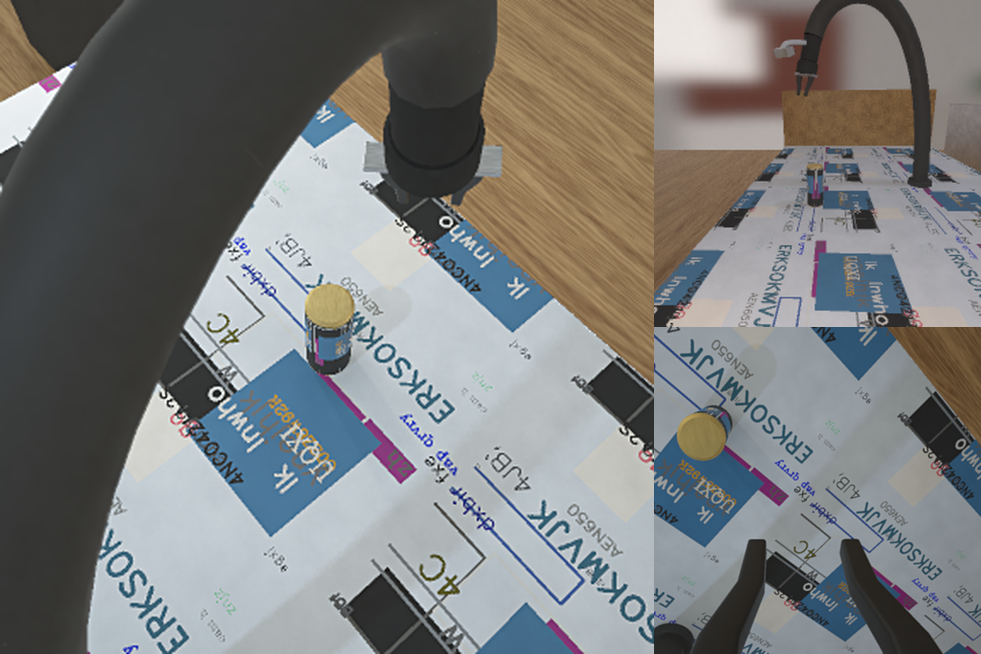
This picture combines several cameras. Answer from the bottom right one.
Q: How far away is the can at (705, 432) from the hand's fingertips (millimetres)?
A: 222 mm.
